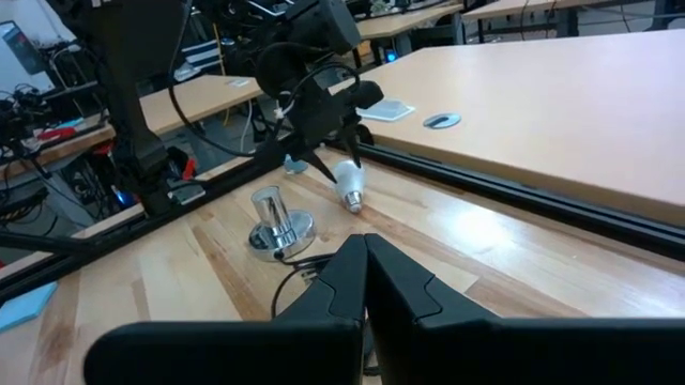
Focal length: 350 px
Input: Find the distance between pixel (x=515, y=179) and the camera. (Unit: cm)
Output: about 50.3 cm
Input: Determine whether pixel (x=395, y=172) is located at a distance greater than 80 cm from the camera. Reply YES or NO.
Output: NO
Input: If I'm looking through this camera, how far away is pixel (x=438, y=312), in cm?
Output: about 6.1 cm
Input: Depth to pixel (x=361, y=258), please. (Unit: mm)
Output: about 86 mm
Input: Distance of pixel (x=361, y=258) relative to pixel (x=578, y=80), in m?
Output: about 0.843 m
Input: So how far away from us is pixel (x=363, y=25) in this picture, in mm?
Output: about 3297 mm
